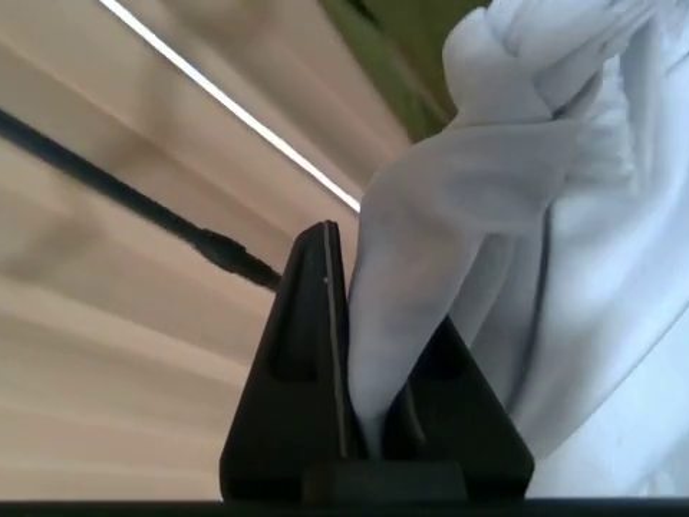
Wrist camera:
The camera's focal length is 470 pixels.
(1) Quick one: depth of the surface at 45,395, in centimeters?
Solution: 74.6 cm
(2) At what distance from the camera does the surface at 191,490 appear, in centimeters?
Solution: 112.6 cm
(3) Tell me whether the surface at 187,259 is closer to the camera than the surface at 39,193.
Solution: no
(4) What's the camera depth reading for the surface at 86,23, in centimeters?
Solution: 47.3 cm
(5) the depth at the surface at 46,55, in centimeters?
Solution: 47.5 cm
(6) From the camera, how far is the surface at 6,157, in centimeters?
Solution: 51.3 cm
